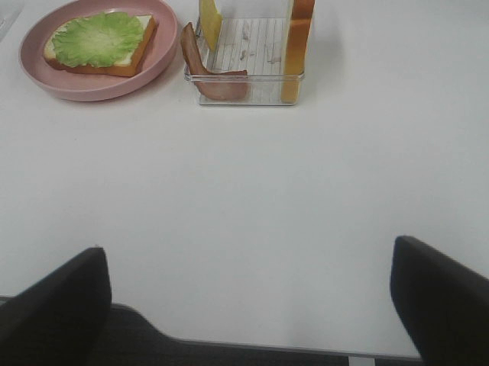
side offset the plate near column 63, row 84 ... Left 216 mm.
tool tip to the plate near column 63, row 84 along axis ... 388 mm.
